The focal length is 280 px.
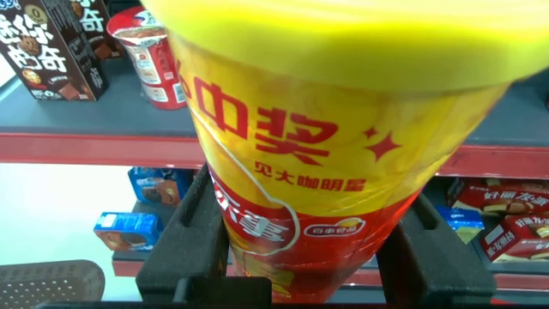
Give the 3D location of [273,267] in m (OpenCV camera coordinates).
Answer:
(0.000, 0.031, 0.084)

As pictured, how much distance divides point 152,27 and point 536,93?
526 millimetres

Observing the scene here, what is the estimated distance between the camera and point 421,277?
0.225 ft

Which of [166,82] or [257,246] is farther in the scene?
[166,82]

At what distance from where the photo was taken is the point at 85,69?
0.363 metres

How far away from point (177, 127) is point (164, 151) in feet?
0.109

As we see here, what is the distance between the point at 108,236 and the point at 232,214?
65.9 centimetres

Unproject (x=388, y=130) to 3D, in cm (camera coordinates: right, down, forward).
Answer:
(1.7, -0.4, 4.3)

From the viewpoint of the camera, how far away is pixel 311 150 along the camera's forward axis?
0.047 m

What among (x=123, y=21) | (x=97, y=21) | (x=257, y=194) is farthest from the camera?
(x=97, y=21)

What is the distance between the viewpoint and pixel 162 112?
1.217 feet

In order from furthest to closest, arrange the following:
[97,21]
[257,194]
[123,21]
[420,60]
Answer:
1. [97,21]
2. [123,21]
3. [257,194]
4. [420,60]

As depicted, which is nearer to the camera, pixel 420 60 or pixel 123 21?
pixel 420 60

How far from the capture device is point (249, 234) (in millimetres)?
74

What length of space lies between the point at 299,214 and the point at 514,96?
499mm

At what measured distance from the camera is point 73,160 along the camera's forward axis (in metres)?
0.357

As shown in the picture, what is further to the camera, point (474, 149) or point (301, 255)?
point (474, 149)

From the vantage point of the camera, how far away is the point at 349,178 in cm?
5.2

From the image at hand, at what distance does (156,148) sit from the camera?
0.350 meters

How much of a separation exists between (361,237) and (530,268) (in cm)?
84.8

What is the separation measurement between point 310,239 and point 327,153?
29 millimetres

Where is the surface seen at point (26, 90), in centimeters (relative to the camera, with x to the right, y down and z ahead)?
(-33.9, -9.5, 39.6)

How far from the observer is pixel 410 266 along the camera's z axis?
0.074m
